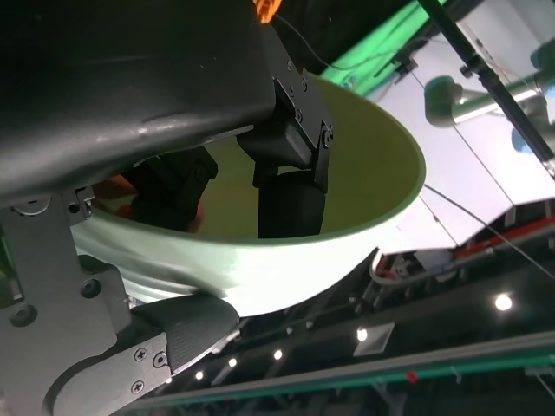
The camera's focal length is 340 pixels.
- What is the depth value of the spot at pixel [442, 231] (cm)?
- Close to 195.5 centimeters.
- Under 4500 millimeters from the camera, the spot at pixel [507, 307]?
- Yes
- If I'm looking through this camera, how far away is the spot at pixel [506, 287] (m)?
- About 3.291 meters from the camera.
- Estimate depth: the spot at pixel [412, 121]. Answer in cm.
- About 178.5 centimeters from the camera.
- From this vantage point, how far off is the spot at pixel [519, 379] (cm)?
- Depth: 264.8 centimeters.
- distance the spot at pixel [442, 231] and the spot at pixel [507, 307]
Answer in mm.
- Straight line: 1770 millimeters.
